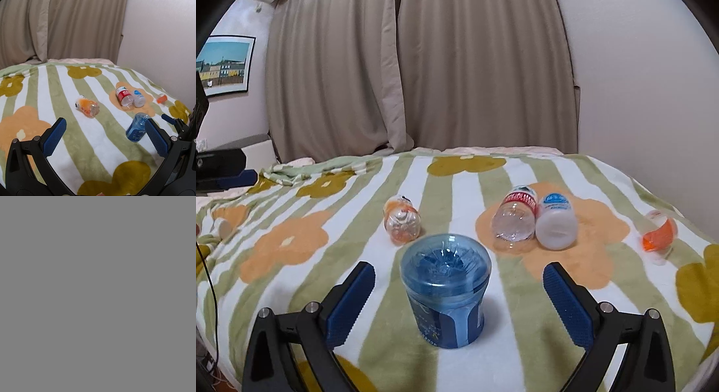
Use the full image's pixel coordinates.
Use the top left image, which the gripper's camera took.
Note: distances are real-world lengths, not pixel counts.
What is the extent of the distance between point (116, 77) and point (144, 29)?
2.181ft

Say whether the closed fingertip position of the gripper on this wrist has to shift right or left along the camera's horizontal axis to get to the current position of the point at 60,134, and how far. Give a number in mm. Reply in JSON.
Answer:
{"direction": "left", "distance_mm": 55}

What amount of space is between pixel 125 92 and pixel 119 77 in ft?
0.800

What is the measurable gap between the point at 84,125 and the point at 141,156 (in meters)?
0.228

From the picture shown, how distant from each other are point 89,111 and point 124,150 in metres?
0.186

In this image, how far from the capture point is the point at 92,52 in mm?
1025

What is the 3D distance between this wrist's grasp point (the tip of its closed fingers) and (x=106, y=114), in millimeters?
254

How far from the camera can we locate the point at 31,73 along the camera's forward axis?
532 millimetres

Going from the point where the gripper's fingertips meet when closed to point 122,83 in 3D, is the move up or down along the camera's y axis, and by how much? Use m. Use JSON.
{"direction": "up", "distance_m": 0.125}

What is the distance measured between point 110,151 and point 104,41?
44.76 inches

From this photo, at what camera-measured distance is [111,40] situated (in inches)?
39.73

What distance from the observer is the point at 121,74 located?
67.5 cm

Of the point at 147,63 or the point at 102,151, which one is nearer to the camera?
the point at 102,151

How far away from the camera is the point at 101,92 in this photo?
0.510m

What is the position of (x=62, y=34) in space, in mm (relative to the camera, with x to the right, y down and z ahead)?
(-381, -641, 745)

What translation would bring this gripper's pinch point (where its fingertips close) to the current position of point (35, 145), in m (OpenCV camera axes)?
(-0.066, 0.011, -0.072)

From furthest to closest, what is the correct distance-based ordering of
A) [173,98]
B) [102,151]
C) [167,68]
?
[167,68]
[173,98]
[102,151]

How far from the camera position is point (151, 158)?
0.219m

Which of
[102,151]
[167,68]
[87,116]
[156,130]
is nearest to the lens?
[156,130]

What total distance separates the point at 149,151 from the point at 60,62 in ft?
3.304

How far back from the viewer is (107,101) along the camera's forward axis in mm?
453

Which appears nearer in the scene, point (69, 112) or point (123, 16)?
point (69, 112)

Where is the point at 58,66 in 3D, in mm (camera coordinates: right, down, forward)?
(-311, -244, 652)

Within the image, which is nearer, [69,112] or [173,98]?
[69,112]

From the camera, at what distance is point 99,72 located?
2.121 feet

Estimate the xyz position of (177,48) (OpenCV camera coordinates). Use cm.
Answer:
(65.4, -41.4, 47.0)

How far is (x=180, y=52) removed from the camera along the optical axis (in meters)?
0.465
